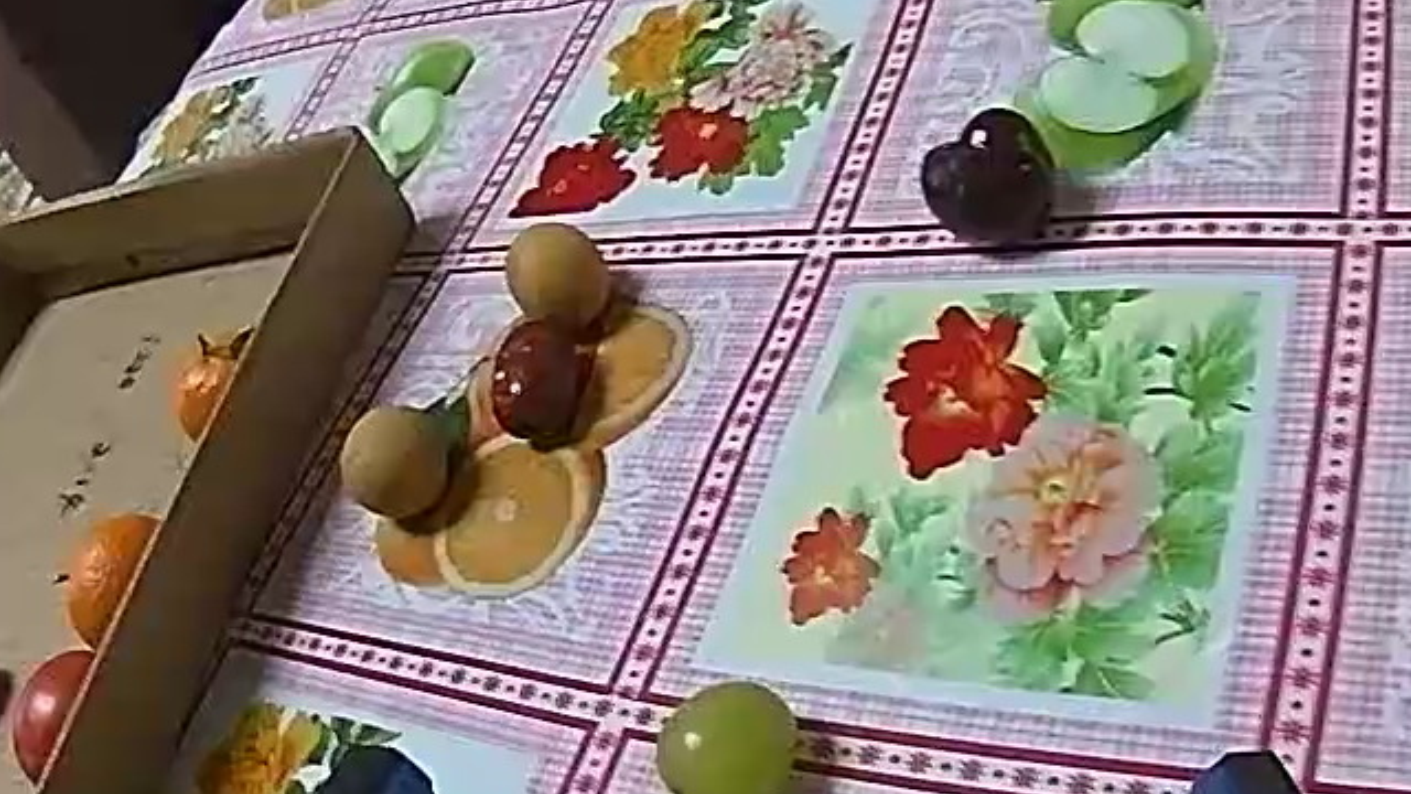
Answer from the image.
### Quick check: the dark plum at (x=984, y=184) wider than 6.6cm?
no

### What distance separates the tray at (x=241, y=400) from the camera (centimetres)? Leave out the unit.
31.7

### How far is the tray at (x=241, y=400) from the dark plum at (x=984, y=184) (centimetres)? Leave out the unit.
18.6

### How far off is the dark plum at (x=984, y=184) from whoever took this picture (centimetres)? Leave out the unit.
27.9

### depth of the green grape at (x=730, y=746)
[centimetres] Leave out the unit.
21.9

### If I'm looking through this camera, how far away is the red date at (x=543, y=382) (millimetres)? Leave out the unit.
307

